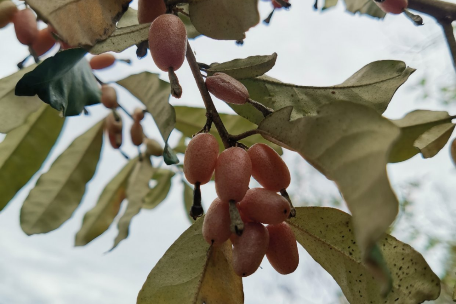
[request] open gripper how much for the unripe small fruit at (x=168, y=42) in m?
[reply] 0.011
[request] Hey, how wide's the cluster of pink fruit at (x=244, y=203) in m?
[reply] 0.026
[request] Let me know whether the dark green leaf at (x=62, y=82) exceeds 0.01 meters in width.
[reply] yes
